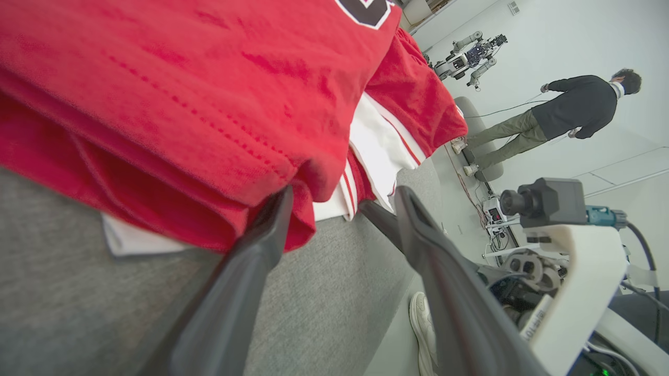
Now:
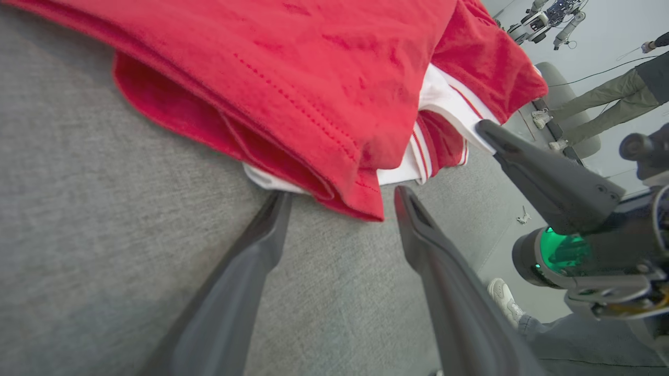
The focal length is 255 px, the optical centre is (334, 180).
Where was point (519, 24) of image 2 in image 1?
[444, 61]
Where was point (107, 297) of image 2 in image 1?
out of view
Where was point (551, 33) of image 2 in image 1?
[469, 72]
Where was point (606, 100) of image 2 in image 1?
[509, 133]
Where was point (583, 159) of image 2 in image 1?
[490, 181]
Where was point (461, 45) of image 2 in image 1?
[395, 80]
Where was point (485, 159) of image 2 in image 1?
[412, 187]
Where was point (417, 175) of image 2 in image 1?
[344, 211]
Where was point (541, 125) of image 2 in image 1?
[458, 151]
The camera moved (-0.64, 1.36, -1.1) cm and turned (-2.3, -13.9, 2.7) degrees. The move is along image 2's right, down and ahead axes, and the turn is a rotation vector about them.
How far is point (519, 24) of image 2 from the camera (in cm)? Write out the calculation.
Match in image 1: (444, 61)
Lens distortion: too large to triangulate
Depth by eye ≈ 210.9 cm
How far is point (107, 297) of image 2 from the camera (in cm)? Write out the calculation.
Match in image 1: out of view, so can't triangulate
Depth by eye ≈ 6.3 cm
